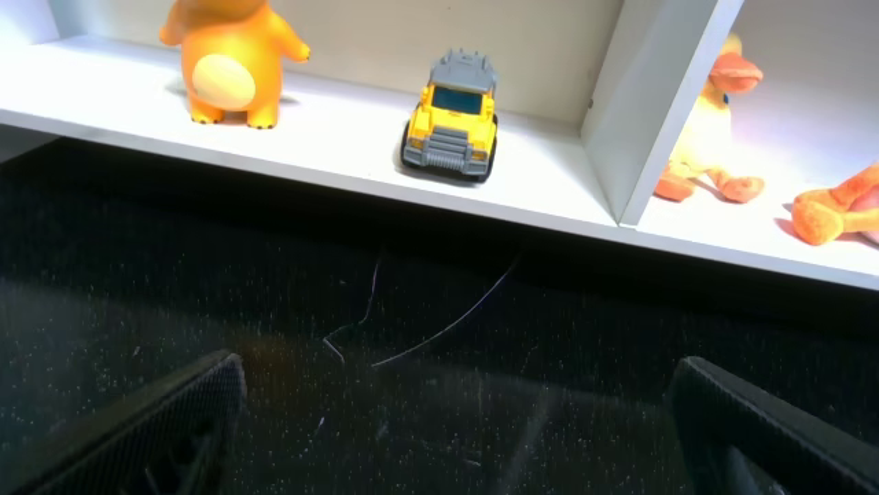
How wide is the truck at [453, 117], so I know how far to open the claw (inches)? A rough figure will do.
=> Best guess: 2 in.
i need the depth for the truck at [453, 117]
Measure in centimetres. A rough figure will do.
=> Its depth is about 29 cm.
